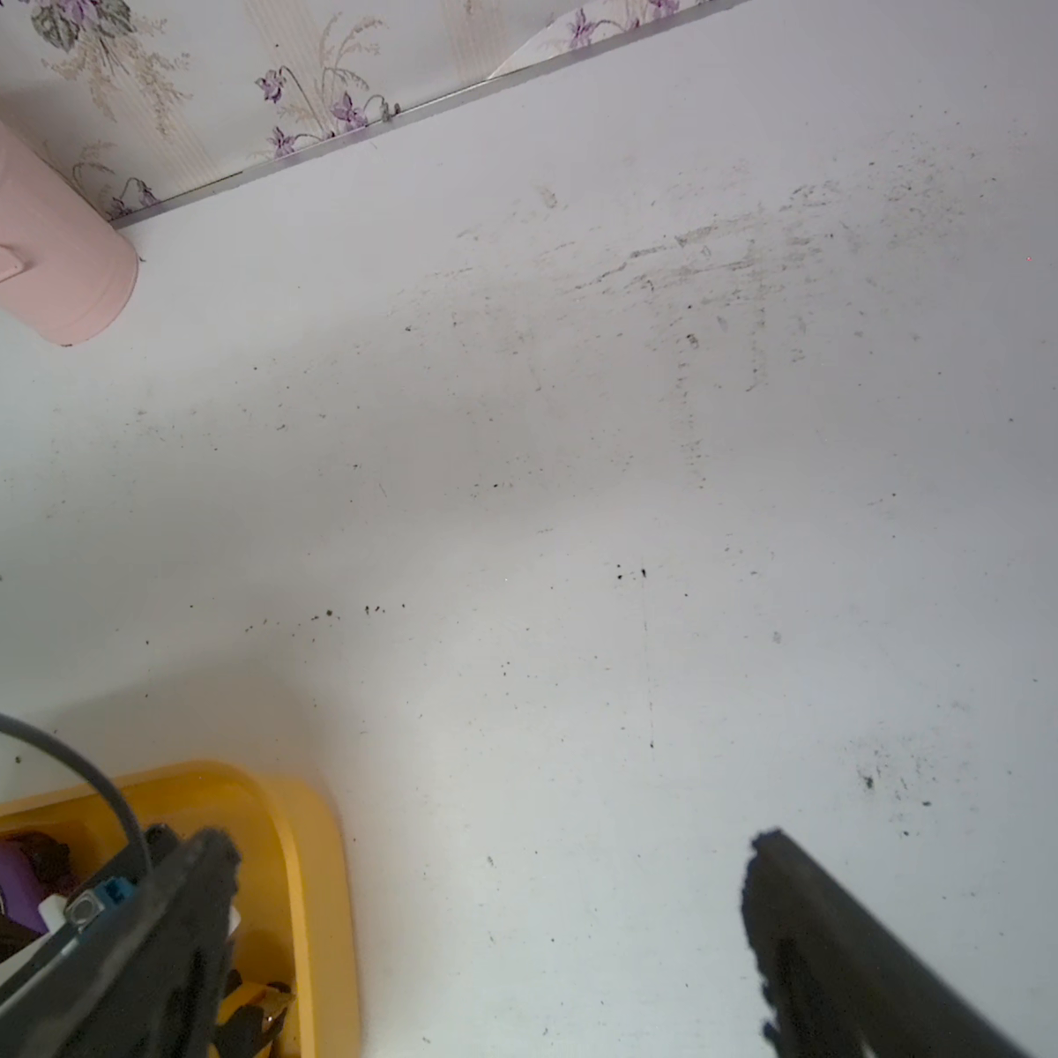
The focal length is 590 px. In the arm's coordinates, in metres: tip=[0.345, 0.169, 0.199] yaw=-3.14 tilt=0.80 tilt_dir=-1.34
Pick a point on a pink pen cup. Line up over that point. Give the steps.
Pink pen cup: at (29, 246)
Spot straight below the gripper: (576, 777)
Offset right in the picture ≈ -0.323 m
Offset up in the picture ≈ 0.286 m
Picture right, in the arm's axes = (cos(yaw), sin(yaw)) = (cos(-3.14), sin(-3.14)) = (-1.000, -0.002)
Picture up, in the arm's axes = (-sin(yaw), cos(yaw)) = (0.002, -1.000)
Move = offset right * picture right + offset up * picture up = -0.323 * (-1.000, -0.002) + 0.286 * (0.002, -1.000) = (0.324, -0.285) m
Goal = tip + move = (0.345, 0.169) + (0.324, -0.285) = (0.669, -0.116) m
Length of the move = sqrt(0.324^2 + (-0.285)^2) = 0.432 m
Lined up before the move (within 0.02 m)? 0.432 >= 0.02, so no
